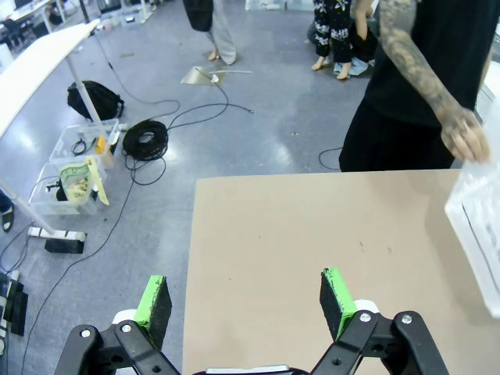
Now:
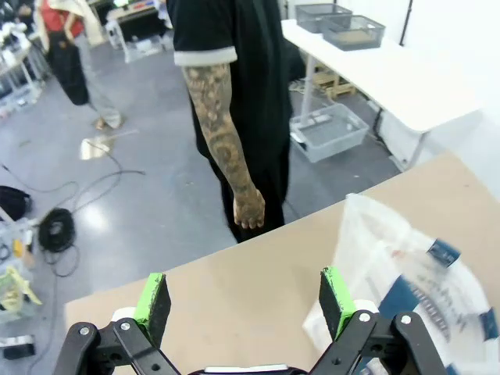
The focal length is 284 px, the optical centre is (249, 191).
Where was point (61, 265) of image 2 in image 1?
[142, 173]
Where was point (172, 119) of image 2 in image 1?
[287, 72]
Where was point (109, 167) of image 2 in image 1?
[216, 97]
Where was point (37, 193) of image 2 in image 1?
[134, 101]
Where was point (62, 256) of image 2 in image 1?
[145, 165]
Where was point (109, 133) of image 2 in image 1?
[220, 67]
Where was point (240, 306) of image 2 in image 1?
[395, 226]
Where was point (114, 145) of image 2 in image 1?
[224, 79]
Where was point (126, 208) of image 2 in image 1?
[226, 137]
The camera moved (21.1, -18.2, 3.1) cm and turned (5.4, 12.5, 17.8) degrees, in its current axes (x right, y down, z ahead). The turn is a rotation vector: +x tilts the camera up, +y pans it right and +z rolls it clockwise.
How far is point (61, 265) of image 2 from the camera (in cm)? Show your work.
Match in image 1: (142, 173)
Lens distortion: too large to triangulate
Depth by eye ≈ 165.7 cm
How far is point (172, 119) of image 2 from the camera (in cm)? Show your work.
Match in image 1: (287, 72)
Lens distortion: too large to triangulate
Depth by eye ≈ 252.0 cm
